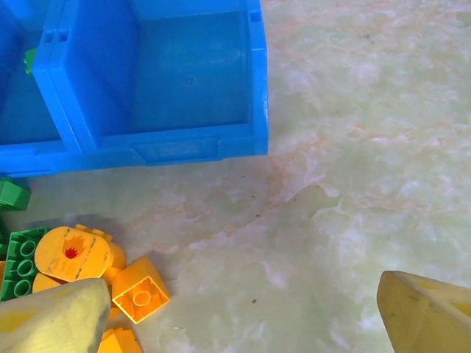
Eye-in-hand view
How far should the hand move laterally to line up with the hollow orange-yellow cube brick located at x=140, y=293? A rough figure will do. Tell me briefly. -> About 77 millimeters left, I think.
Along the gripper frame's vertical axis, how far is the hollow orange-yellow cube brick located at x=140, y=293 from where the gripper points? A rough figure will do. Tell me briefly. -> Target offset 101 millimeters down.
how far do I still have to push forward to be even with the hollow orange-yellow cube brick located at x=140, y=293
A rough figure will do. Tell me briefly. -> 92 millimeters along the approach axis.
